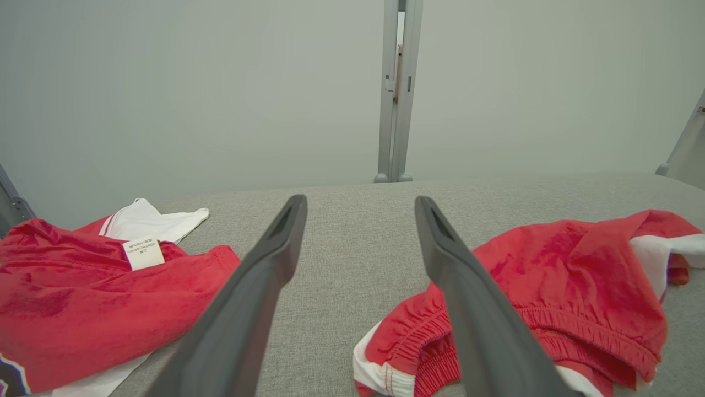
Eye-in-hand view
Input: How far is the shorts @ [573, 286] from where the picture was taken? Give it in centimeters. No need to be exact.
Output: Roughly 20 cm.
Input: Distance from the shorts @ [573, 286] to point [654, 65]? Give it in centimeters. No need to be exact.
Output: That's roughly 88 cm.
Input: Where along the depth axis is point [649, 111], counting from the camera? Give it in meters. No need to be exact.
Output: I'd say 0.73 m.
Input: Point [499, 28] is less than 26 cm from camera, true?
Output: No
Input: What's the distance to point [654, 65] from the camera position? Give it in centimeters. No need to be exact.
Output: Around 67 cm.
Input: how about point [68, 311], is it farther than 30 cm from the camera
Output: No
